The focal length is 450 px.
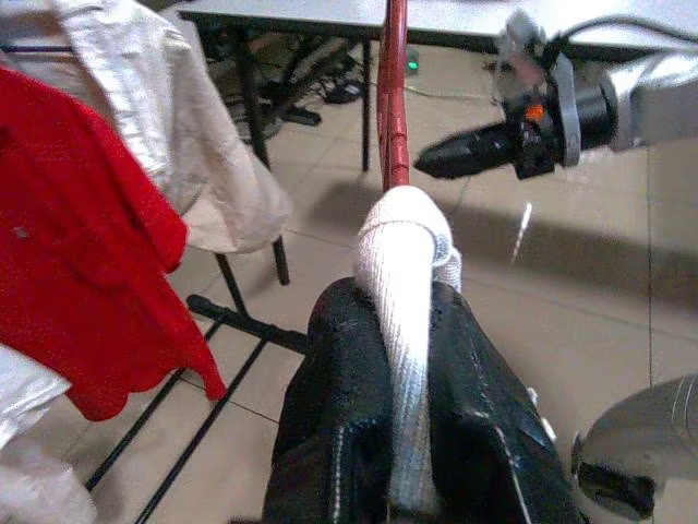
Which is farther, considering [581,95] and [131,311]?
[131,311]

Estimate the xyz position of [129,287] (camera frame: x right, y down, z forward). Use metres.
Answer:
(-0.298, 0.026, 0.583)

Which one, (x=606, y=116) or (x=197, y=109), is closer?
(x=606, y=116)

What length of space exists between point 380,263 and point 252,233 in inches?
29.27

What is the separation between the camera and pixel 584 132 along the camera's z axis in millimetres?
314

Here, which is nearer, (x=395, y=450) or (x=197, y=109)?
(x=395, y=450)

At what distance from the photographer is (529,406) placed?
62mm

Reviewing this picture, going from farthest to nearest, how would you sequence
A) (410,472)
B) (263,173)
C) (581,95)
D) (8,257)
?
1. (263,173)
2. (8,257)
3. (581,95)
4. (410,472)

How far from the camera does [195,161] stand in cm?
71.0

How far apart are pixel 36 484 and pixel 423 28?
77.4 centimetres

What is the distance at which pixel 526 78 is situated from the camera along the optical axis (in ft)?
1.115

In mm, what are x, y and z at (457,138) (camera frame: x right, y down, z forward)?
(80, -99, 337)

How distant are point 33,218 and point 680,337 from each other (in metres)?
1.272

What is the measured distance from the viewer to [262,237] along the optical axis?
812 millimetres

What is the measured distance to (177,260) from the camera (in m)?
0.562

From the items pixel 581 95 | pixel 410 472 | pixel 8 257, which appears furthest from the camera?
pixel 8 257

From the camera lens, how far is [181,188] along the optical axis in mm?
722

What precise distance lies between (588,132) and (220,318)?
0.980 metres

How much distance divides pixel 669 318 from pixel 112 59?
4.081 ft

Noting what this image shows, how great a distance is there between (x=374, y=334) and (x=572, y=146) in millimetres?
302

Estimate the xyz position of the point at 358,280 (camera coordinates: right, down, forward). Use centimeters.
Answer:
(0.1, 0.2, 7.6)

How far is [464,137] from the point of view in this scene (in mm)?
336

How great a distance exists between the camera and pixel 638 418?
463mm
